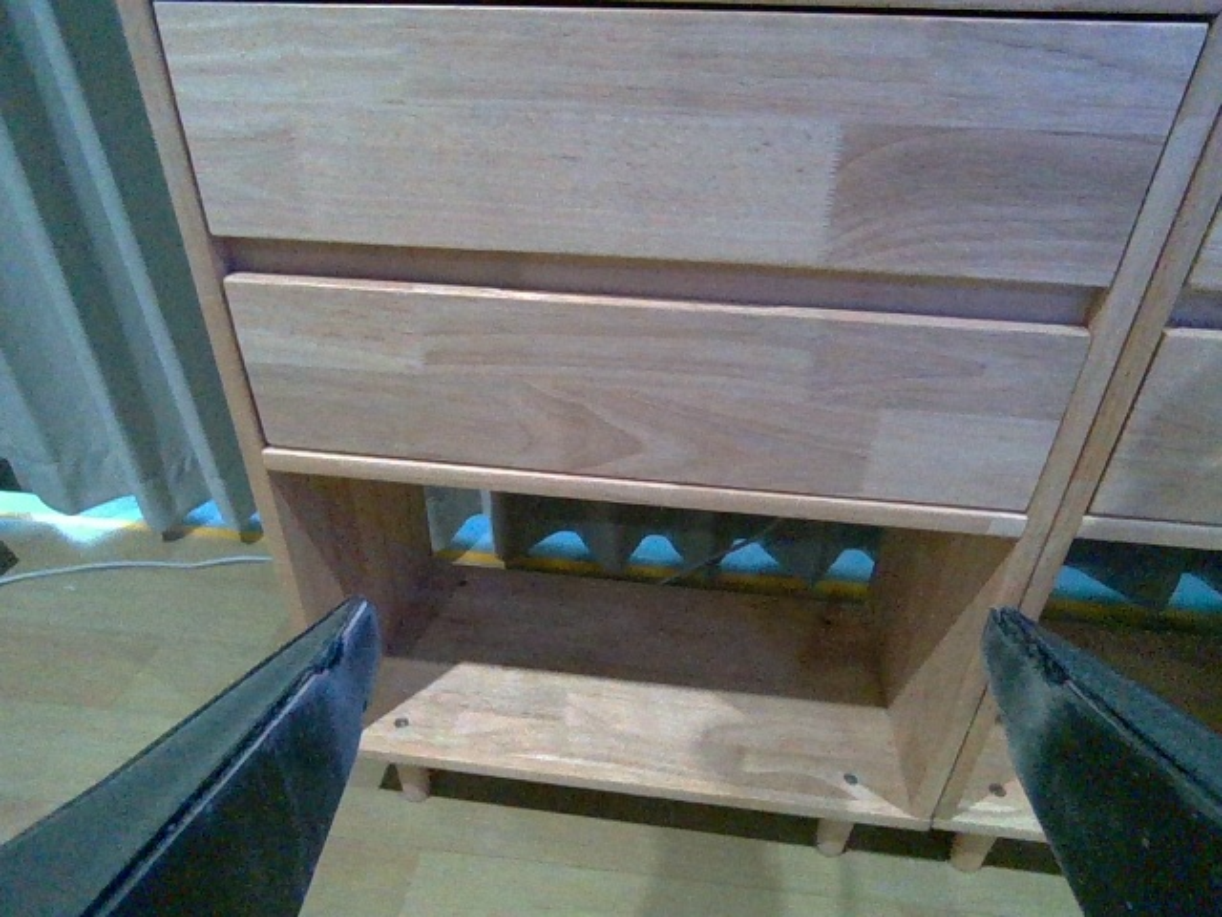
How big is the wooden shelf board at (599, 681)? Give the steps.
True size ≈ 51.9 cm
Opposite edges: (391, 656), (886, 717)
Size in the image = √((886 - 391)² + (717 - 656)²) = 499 px
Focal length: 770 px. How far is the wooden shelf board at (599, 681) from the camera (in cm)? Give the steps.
Depth = focal length × true size / size in the image = 770 × 51.9 / 499 = 80.1 cm
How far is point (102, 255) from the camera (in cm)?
91.0
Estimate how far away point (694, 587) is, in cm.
102.3
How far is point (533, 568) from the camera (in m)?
1.045
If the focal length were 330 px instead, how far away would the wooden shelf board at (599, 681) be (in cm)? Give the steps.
Depth = focal length × true size / size in the image = 330 × 51.9 / 499 = 34.3 cm
